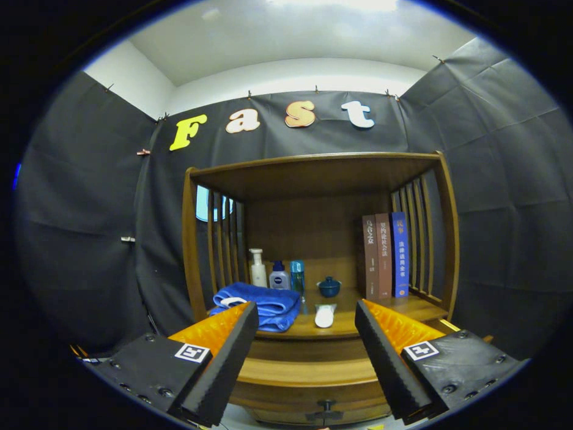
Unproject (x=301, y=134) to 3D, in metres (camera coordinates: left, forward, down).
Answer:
(-0.086, 1.183, -0.592)

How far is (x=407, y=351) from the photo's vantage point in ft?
0.173

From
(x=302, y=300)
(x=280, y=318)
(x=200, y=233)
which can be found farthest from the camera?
(x=200, y=233)

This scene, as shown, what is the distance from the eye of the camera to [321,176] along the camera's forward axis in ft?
1.526

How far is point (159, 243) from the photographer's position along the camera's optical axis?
110.7 cm

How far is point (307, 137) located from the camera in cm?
117.1

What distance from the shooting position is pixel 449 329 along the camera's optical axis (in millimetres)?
227

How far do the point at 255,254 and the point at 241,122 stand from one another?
1161 mm

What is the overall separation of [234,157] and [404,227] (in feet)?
3.526

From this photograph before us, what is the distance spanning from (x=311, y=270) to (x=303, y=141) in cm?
89.8

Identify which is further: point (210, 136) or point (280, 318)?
point (210, 136)

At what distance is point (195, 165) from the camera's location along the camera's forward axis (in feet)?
3.964

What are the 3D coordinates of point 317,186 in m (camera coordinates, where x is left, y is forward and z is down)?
(-0.088, 0.563, -0.093)

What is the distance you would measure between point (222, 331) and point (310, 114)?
1444 mm

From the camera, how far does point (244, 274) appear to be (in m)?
0.658

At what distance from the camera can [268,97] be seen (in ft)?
4.385

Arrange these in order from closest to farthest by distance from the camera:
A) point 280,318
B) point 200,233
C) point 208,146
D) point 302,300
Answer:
point 280,318
point 302,300
point 200,233
point 208,146

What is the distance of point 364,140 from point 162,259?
154.1cm

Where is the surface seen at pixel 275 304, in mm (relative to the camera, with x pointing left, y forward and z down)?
(27, 372, 208)

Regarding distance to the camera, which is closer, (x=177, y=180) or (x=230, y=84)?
(x=177, y=180)

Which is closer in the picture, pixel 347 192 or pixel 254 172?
pixel 254 172

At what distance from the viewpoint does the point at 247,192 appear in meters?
0.593

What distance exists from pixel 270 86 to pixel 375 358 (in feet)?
6.355
